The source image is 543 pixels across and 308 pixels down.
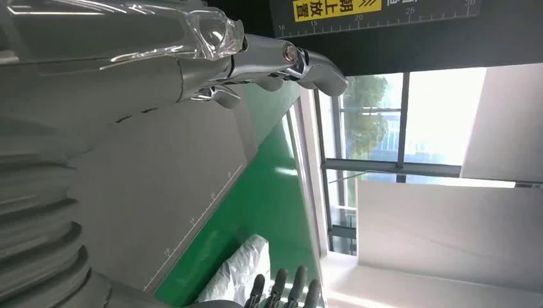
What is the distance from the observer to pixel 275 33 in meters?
0.317
